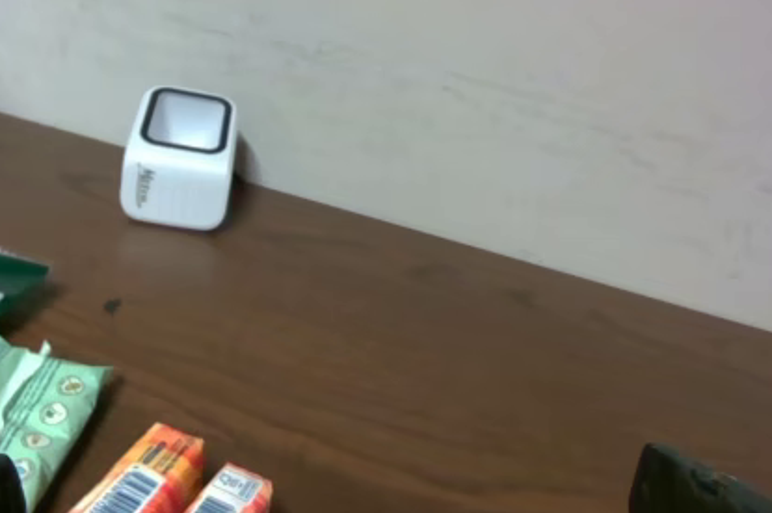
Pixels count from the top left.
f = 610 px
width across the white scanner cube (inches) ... 3.4
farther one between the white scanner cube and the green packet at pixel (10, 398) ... white scanner cube
